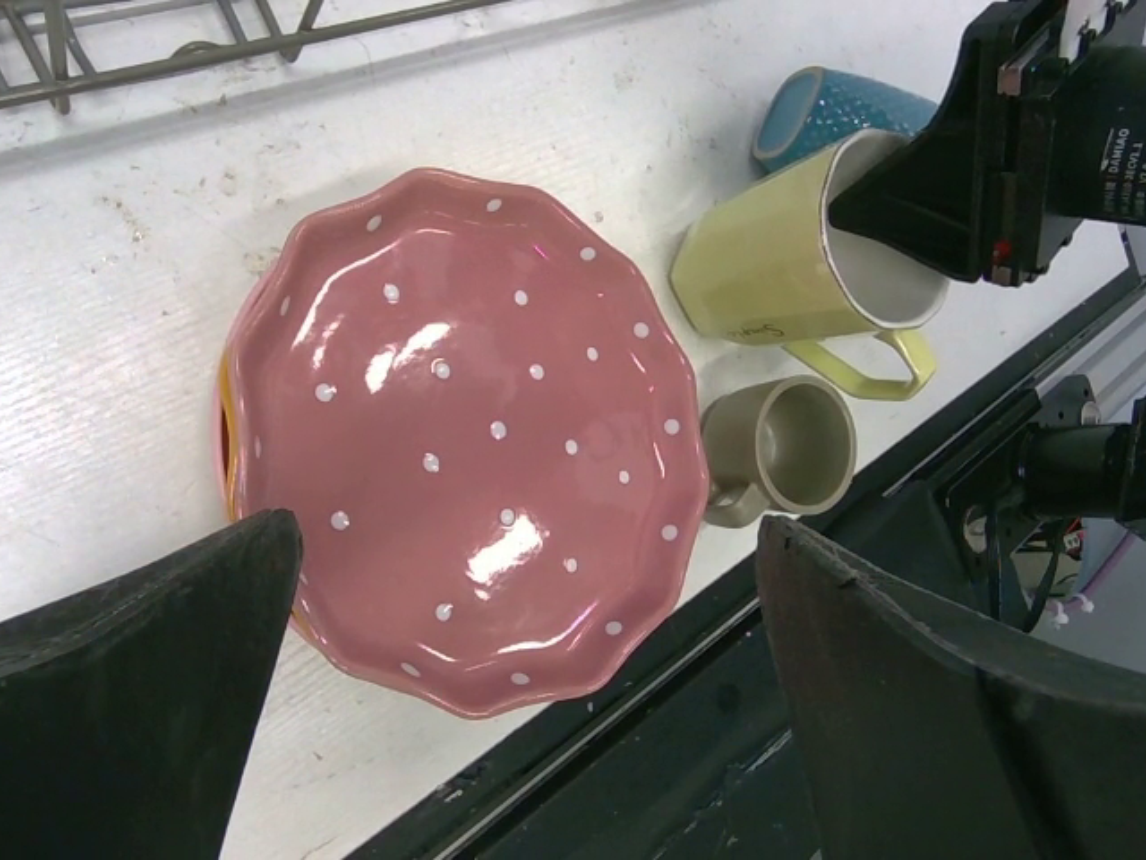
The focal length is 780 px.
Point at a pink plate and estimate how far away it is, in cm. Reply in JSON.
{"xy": [459, 407], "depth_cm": 28.7}
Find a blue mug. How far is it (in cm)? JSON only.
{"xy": [833, 103], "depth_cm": 38.1}
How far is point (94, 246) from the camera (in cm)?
27.5
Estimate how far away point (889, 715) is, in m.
0.091
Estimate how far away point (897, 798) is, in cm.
8.8
